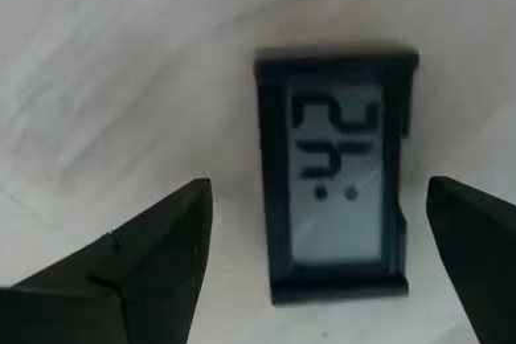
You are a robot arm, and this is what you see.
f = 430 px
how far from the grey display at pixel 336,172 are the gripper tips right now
1.1 cm.
